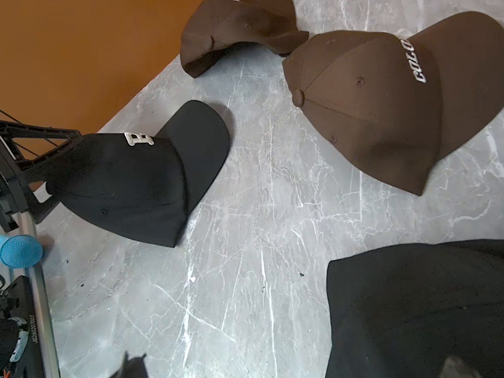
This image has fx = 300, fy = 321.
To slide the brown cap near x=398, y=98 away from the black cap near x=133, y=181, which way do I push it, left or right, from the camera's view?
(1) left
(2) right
(2) right

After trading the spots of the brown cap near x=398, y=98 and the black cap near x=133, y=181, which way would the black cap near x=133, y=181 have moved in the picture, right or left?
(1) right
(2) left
(1) right

